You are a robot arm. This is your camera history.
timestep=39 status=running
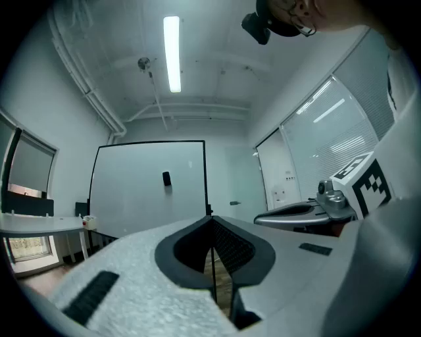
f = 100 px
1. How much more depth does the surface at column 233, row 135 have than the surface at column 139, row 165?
1.82 meters
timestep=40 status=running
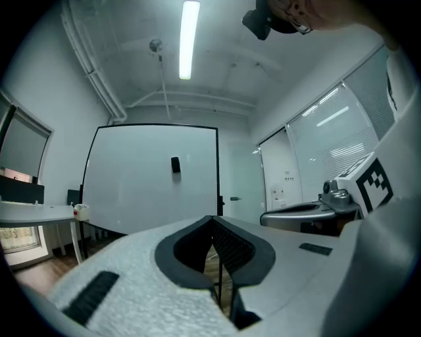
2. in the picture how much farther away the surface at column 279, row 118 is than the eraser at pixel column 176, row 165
1.02 meters
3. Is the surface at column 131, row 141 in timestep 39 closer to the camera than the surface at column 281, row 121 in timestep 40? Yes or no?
no
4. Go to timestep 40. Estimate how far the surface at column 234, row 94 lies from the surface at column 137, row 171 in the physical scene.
2.67 meters
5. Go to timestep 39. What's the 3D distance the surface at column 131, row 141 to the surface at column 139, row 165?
2.11 meters
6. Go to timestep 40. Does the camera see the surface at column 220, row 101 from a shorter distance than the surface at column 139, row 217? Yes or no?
no
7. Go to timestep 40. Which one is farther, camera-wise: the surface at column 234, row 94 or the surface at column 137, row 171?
the surface at column 234, row 94
